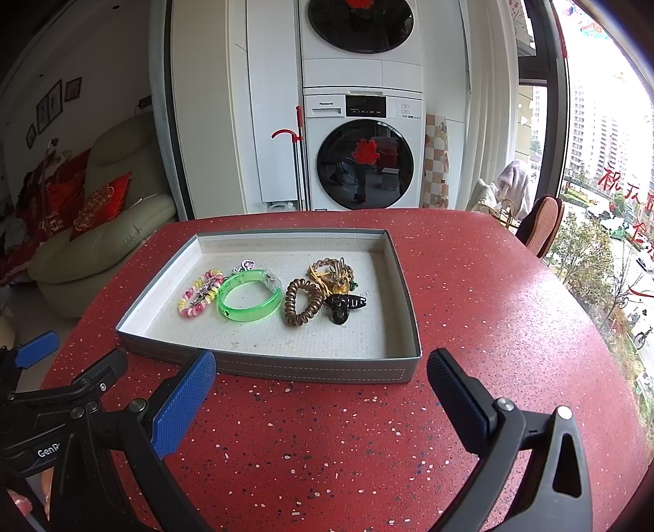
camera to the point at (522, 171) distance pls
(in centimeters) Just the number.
60.6
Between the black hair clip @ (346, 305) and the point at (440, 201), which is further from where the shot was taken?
point at (440, 201)
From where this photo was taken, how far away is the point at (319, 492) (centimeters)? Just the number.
12.1
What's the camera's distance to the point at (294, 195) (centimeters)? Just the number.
130.0
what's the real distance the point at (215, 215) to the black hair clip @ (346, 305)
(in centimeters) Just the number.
99.3
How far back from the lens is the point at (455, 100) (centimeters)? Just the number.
101.8
